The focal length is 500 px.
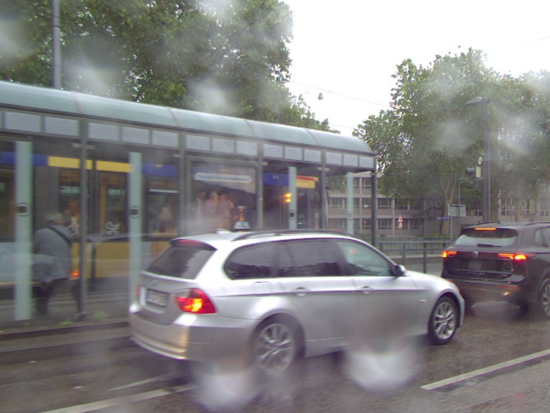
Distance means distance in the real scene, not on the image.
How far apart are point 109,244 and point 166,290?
510 cm

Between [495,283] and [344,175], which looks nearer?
[495,283]

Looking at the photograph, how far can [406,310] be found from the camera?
6.00 m

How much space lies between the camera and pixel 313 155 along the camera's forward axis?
894 cm

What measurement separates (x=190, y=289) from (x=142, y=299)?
0.70 meters

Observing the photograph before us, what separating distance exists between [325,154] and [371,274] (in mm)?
3759

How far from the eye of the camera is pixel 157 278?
4836 mm

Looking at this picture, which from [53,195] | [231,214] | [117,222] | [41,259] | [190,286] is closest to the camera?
[190,286]

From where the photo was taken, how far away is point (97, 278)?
9444 millimetres

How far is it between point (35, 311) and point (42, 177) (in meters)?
3.10

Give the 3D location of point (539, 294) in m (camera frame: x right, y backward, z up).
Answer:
(4.54, -8.30, -1.45)

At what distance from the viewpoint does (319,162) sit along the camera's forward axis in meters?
8.99

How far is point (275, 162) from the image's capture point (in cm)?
1048

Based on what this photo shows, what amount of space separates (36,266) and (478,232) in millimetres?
6914

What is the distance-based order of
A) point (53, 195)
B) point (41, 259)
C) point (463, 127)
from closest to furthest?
point (41, 259), point (53, 195), point (463, 127)

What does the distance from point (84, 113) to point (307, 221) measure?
23.1ft

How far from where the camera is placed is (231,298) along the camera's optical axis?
4.66 m

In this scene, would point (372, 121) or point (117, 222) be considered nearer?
point (117, 222)

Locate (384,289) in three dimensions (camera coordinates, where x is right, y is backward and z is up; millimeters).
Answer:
(1285, -5767, -936)

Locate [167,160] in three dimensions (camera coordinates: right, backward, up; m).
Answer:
(-1.92, -9.09, 0.79)

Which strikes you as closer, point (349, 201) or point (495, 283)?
point (495, 283)

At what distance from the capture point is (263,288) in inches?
189

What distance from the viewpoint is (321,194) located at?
9020 millimetres
